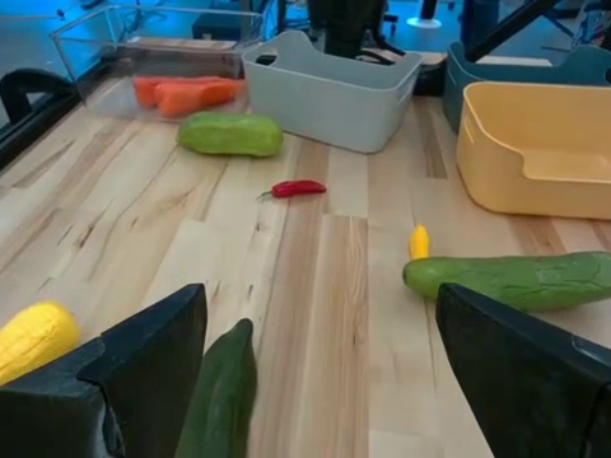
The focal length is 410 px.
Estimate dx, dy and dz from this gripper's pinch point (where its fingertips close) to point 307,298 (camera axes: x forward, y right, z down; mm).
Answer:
(216, -3, 34)

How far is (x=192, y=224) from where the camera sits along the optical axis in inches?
15.17

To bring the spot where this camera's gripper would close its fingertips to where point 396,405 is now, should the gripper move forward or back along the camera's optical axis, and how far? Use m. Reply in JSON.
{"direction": "forward", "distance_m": 0.155}

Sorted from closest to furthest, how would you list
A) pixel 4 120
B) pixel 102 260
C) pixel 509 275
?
pixel 509 275, pixel 102 260, pixel 4 120

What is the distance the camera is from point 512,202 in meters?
0.398

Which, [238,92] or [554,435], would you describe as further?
[238,92]

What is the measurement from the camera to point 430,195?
43.3 cm

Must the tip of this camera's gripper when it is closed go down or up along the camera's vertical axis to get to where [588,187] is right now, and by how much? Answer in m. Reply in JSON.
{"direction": "up", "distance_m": 0.057}

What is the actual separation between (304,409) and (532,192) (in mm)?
283

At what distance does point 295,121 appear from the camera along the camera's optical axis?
1.640 feet

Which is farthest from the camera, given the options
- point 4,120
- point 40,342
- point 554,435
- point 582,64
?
point 4,120

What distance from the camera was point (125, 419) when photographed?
0.207ft

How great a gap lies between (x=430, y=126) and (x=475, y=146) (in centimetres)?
15.8

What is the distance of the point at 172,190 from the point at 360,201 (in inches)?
7.66

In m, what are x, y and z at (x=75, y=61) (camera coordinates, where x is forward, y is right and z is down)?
(0.536, -0.309, -0.225)

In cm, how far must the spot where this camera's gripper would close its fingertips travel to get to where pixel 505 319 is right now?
4.4

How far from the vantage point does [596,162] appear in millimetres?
484

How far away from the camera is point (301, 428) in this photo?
0.819 feet

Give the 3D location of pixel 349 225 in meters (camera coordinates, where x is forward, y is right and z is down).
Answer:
(0.393, 0.041, -0.003)

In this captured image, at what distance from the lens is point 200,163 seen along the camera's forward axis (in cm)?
46.3

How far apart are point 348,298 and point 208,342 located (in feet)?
0.370

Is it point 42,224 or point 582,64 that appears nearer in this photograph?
point 42,224

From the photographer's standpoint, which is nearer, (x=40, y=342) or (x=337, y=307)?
(x=40, y=342)

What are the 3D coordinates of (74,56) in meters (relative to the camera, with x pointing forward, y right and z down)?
(0.536, -0.311, -0.232)

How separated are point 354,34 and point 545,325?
0.556 m

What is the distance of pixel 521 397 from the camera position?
7.6 cm

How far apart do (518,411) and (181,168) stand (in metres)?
0.427
